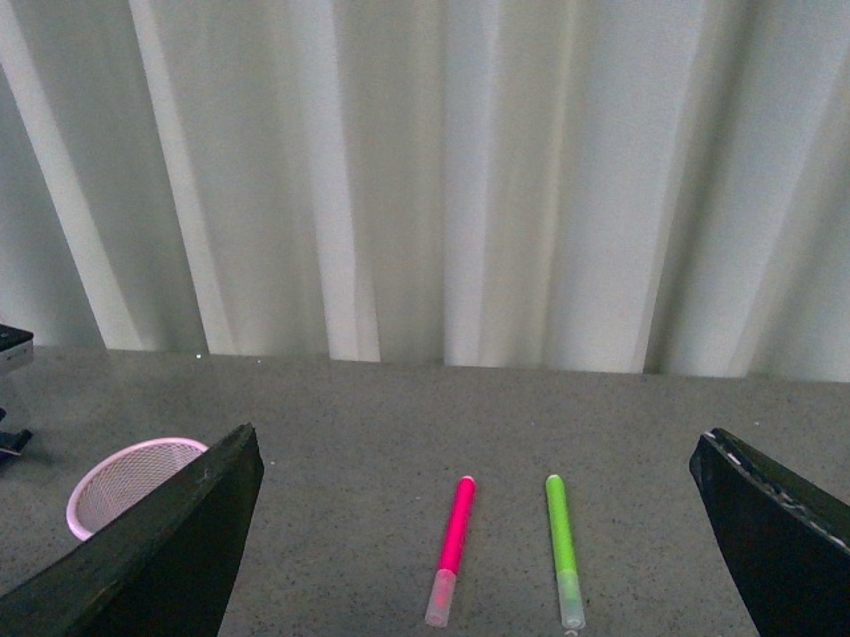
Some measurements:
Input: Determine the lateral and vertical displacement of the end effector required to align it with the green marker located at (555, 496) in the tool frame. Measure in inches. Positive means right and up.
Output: [+4.0, -11.0]
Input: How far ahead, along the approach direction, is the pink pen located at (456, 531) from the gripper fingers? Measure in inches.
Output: 8.0
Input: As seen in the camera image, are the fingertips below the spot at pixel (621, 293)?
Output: yes
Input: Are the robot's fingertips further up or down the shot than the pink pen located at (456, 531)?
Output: up
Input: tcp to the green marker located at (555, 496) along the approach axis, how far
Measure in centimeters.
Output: 23.9
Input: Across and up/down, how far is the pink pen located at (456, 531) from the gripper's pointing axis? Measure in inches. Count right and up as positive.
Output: [+0.6, -11.0]
